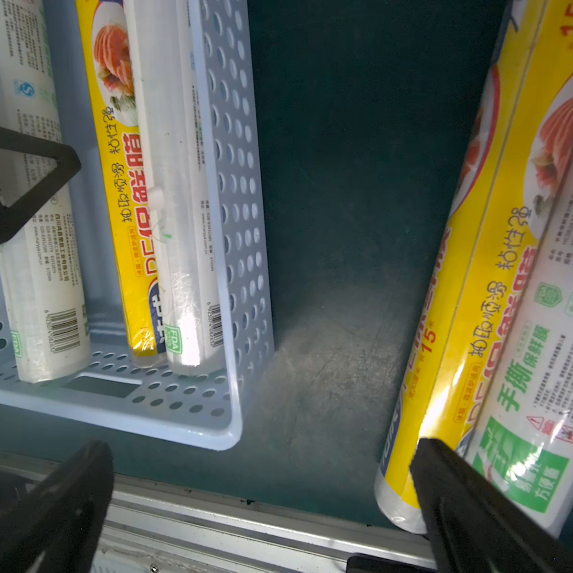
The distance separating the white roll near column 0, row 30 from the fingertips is 27.3 centimeters.
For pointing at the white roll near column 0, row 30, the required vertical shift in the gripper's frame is up.
